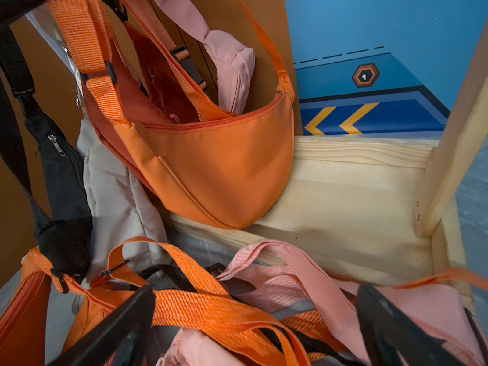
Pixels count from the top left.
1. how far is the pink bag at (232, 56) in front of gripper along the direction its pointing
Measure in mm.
331
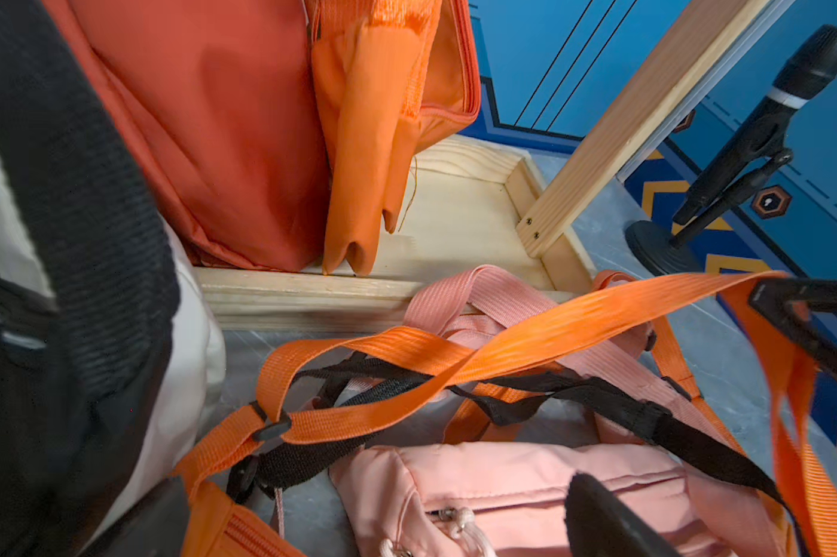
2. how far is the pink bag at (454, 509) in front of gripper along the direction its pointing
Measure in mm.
78
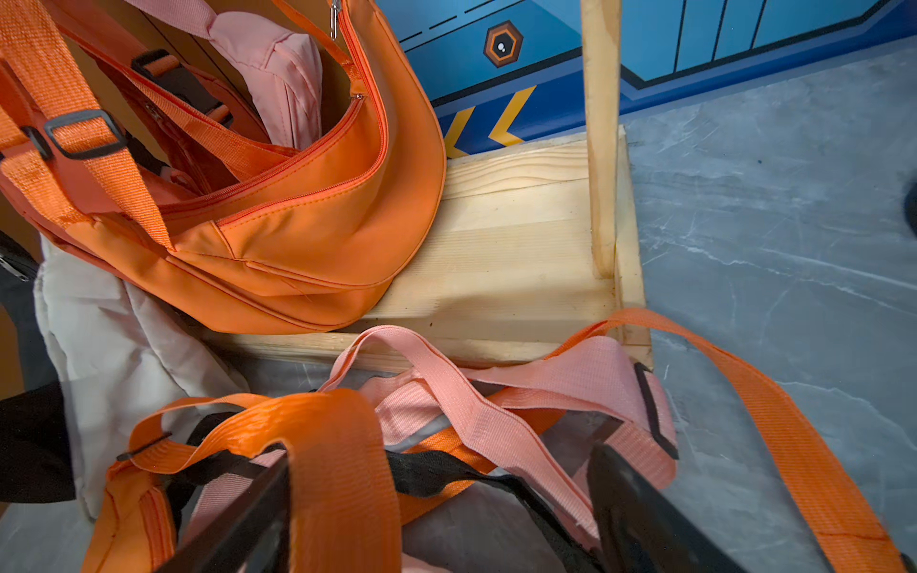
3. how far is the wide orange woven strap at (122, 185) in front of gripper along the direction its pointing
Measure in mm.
138
